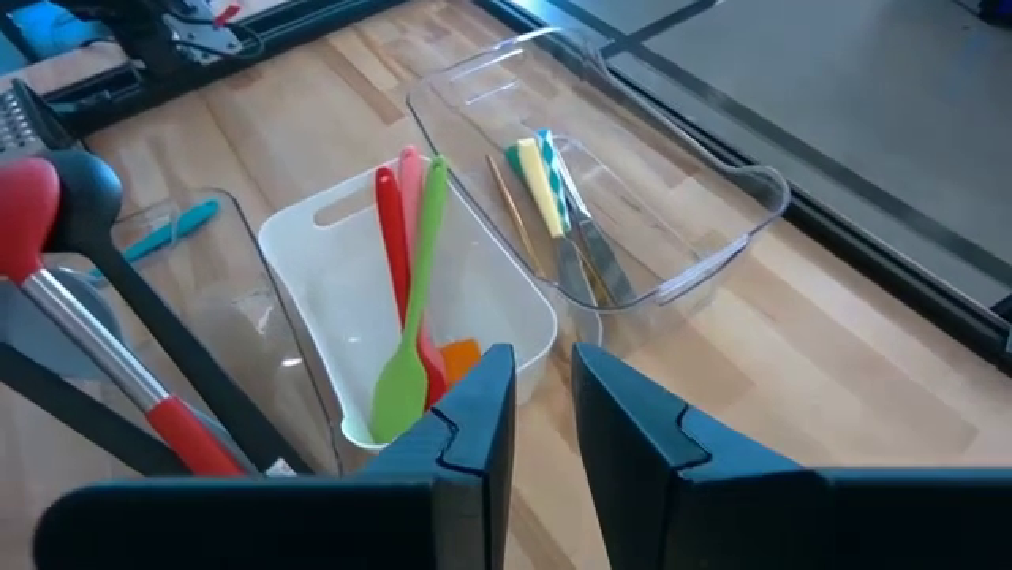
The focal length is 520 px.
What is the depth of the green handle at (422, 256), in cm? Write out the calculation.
Real size ≈ 13.4 cm
Edges: (407, 337), (442, 157)
Apparent size = √((442 - 407)² + (337 - 157)²) = 183 px
Distance from the camera = focal length · real size / apparent size = 520 · 13.4 / 183 = 38.1 cm
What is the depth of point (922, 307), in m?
0.38
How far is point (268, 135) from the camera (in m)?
0.55
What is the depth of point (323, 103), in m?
0.57
